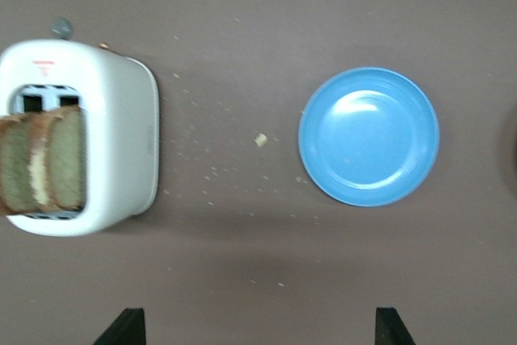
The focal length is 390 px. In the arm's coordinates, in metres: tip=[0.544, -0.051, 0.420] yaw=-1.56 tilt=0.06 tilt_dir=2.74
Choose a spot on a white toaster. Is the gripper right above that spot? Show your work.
White toaster: pixel (112, 144)
Spot straight below the gripper: (286, 169)
Offset right in the picture ≈ -0.193 m
Offset up in the picture ≈ 0.053 m
Picture right, in the arm's axes = (cos(yaw), sin(yaw)) = (cos(-1.56), sin(-1.56)) = (0.011, -1.000)
Picture up, in the arm's axes = (-sin(yaw), cos(yaw)) = (1.000, 0.011)
Move = offset right * picture right + offset up * picture up = -0.193 * (0.011, -1.000) + 0.053 * (1.000, 0.011) = (0.051, 0.194) m
Goal = tip + move = (0.544, -0.051) + (0.051, 0.194) = (0.595, 0.143) m
Length of the move = sqrt(0.051^2 + 0.194^2) = 0.201 m
Lined up (within 0.02 m)? 0.201 >= 0.02, so no
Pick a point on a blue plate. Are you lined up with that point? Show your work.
Blue plate: pixel (369, 136)
Spot straight below the gripper: (286, 169)
Offset right in the picture ≈ 0.123 m
Offset up in the picture ≈ 0.048 m
Picture right, in the arm's axes = (cos(yaw), sin(yaw)) = (cos(-1.56), sin(-1.56)) = (0.011, -1.000)
Picture up, in the arm's axes = (-sin(yaw), cos(yaw)) = (1.000, 0.011)
Move = offset right * picture right + offset up * picture up = 0.123 * (0.011, -1.000) + 0.048 * (1.000, 0.011) = (0.049, -0.122) m
Goal = tip + move = (0.544, -0.051) + (0.049, -0.122) = (0.593, -0.173) m
Length of the move = sqrt(0.049^2 + (-0.122)^2) = 0.131 m
Lined up (within 0.02 m)? 0.131 >= 0.02, so no
